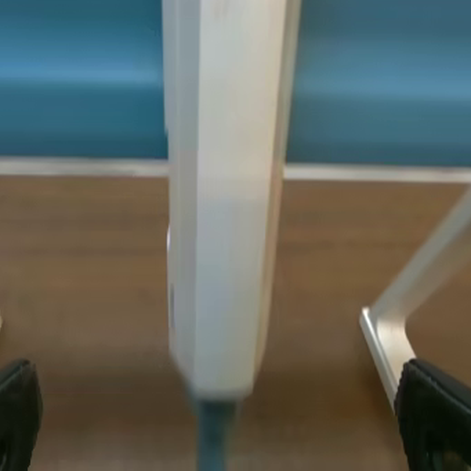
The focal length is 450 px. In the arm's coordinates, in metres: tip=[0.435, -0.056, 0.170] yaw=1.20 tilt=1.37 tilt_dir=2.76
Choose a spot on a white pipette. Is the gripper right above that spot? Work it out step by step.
White pipette: pixel (218, 209)
Where the gripper would land: below the picture
Gap right in the picture ≈ -0.002 m
Gap up in the picture ≈ 0.025 m
Picture right, in the arm's axes = (cos(yaw), sin(yaw)) = (cos(1.20), sin(1.20)) = (0.362, 0.932)
Picture up, in the arm's axes = (-sin(yaw), cos(yaw)) = (-0.932, 0.362)
Move = gap right × picture right + gap up × picture up = -0.002 × (0.362, 0.932) + 0.025 × (-0.932, 0.362) = (-0.024, 0.007) m
New position = tip + move = (0.435, -0.056) + (-0.024, 0.007) = (0.411, -0.049) m
Length of the move = √((-0.024)² + 0.007²) = 0.025 m
Lined up (within 0.02 m)? 0.025 ≥ 0.02, so no
